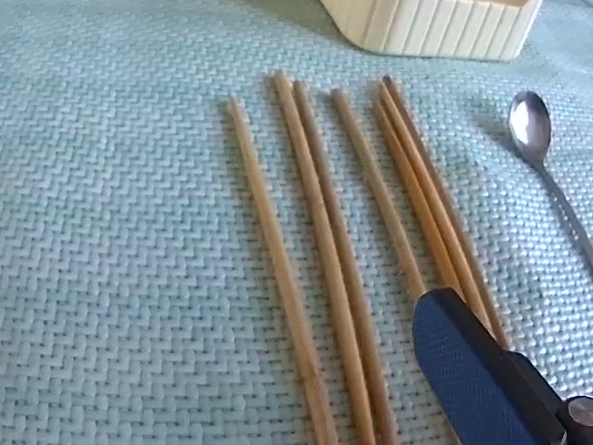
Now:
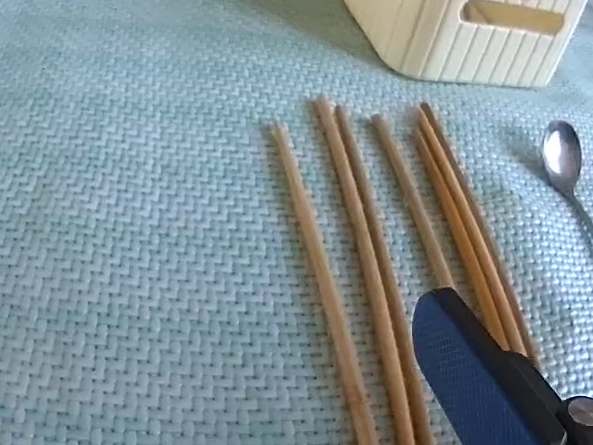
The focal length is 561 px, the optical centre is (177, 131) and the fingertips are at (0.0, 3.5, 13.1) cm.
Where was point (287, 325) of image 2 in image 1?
[239, 299]
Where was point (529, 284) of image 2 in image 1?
[494, 255]
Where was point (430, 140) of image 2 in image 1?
[391, 114]
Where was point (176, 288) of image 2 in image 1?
[126, 263]
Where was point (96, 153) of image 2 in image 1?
[50, 133]
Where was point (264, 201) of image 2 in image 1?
[218, 176]
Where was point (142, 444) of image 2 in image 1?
[90, 419]
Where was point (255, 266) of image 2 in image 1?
[207, 240]
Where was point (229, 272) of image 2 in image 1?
[180, 246]
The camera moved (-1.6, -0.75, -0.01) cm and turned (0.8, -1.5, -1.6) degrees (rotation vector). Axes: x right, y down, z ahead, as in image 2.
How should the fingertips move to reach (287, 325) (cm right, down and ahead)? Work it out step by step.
Same point in image 1: (239, 299)
Lens distortion: too large to triangulate
Estimated depth ≈ 20.9 cm
Right of the camera ≈ 4.3 cm
Down from the camera ≈ 7.7 cm
From the fingertips = (right, down, depth) − fingertips = (4.3, 7.7, 20.9) − (0.0, 3.5, 13.1) = (4.3, 4.2, 7.8) cm
Between the fingers? no
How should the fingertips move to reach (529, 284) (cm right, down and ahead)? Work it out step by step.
Same point in image 1: (494, 255)
Lens distortion: too large to triangulate
Estimated depth ≈ 22.6 cm
Right of the camera ≈ 17.1 cm
Down from the camera ≈ 7.4 cm
From the fingertips = (right, down, depth) − fingertips = (17.1, 7.4, 22.6) − (0.0, 3.5, 13.1) = (17.1, 3.9, 9.5) cm
Between the fingers? no
